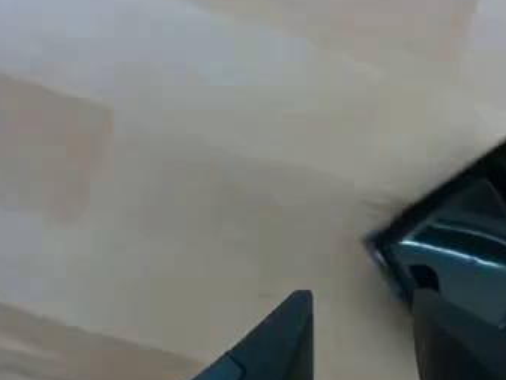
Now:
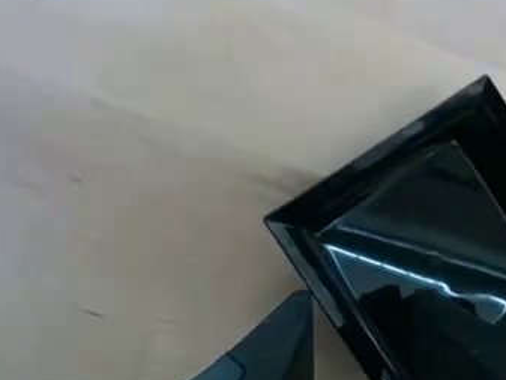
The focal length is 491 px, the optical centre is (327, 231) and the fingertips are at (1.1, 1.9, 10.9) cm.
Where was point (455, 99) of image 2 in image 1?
[485, 155]
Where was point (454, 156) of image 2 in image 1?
[486, 189]
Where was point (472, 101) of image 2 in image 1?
[496, 156]
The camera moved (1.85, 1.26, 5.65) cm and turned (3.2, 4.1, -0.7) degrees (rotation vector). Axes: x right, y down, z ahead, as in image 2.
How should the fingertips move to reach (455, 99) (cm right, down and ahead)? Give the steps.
In image 1: (485, 155)
Lens distortion: small
Corrected for the turn = (485, 155) rotated by (-3.2, -4.1, 0.7) degrees = (447, 186)
Disparity in y = 186 - 99 = 87 px
Pixels from centre = 186 - 231 = -45 px
Depth = (focal length * move down - pixels from centre * move ahead) / disparity = (491 * 1.26 - (-45) * 5.65) / 87 = (618.66 - (-254.25)) / 87 = 872.91 / 87 = 10.0 cm
Right of the camera = (x - centre x) * depth / focal length = (455 - 327) * 10.0 / 491 = 2.6 cm
Down from the camera = (y - centre y) * depth / focal length = (99 - 231) * 10.0 / 491 = -2.7 cm
From the fingertips = (right, down, depth) - fingertips = (2.6, -2.7, 10.0) - (1.1, 1.9, 10.9) = (1.5, -4.6, -0.9) cm
Between the fingers? no
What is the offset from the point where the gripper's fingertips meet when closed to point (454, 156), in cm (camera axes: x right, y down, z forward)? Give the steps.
In image 1: (486, 189)
Lens distortion: small
Corrected for the turn = (486, 189) rotated by (-3.2, -4.1, 0.7) degrees = (448, 219)
Disparity in y = 219 - 156 = 63 px
Pixels from centre = 219 - 231 = -12 px
Depth = (focal length * move down - pixels from centre * move ahead) / disparity = (491 * 1.26 - (-12) * 5.65) / 63 = (618.66 - (-67.8)) / 63 = 686.46 / 63 = 10.9 cm
Right of the camera = (x - centre x) * depth / focal length = (454 - 327) * 10.9 / 491 = 2.8 cm
Down from the camera = (y - centre y) * depth / focal length = (156 - 231) * 10.9 / 491 = -1.7 cm
From the fingertips = (right, down, depth) - fingertips = (2.8, -1.7, 10.9) - (1.1, 1.9, 10.9) = (1.7, -3.6, 0.0) cm
Between the fingers? no
